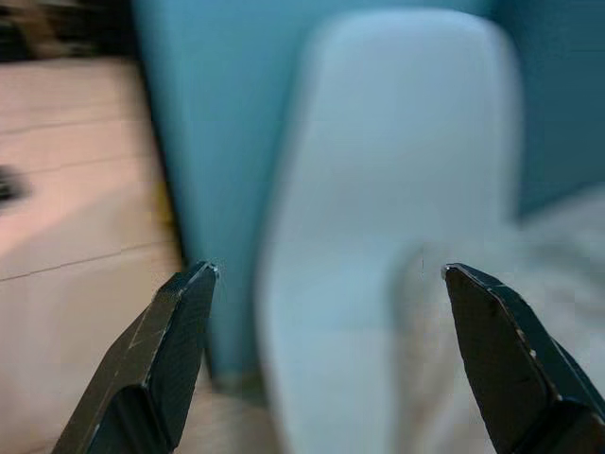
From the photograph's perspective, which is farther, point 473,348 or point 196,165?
point 196,165

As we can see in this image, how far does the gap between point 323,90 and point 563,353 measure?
401 millimetres

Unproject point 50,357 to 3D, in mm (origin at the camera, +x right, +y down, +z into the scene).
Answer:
(-590, 306, 891)

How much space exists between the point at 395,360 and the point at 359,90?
0.348 meters

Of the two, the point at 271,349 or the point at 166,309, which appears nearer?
the point at 166,309

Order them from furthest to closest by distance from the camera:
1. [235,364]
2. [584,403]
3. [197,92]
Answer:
1. [235,364]
2. [197,92]
3. [584,403]

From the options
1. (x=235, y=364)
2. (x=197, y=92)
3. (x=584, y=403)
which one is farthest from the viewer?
(x=235, y=364)

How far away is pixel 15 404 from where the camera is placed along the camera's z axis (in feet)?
2.706

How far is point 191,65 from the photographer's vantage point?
1.307 ft

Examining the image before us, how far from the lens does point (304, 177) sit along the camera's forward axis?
1.536 ft

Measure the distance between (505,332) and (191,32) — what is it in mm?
398

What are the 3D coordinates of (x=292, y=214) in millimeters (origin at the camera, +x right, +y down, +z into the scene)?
(-15, -15, 485)

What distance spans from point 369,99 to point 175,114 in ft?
0.733

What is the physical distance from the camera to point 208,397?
0.854m

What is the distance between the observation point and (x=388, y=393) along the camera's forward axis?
0.476 meters

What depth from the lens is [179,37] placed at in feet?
1.238

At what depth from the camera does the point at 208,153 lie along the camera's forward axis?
1.536 feet

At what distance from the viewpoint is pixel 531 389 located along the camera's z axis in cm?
7.2

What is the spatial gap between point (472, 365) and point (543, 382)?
0.028m

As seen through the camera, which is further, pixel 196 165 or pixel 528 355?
pixel 196 165

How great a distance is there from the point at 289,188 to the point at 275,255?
0.306 ft

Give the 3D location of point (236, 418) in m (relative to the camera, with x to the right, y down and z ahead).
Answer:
(-0.146, 0.416, 0.831)

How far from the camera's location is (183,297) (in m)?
0.086
